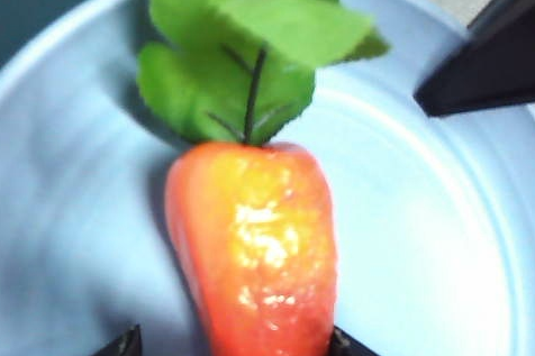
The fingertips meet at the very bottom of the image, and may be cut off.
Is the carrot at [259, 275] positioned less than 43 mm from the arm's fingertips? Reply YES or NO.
YES
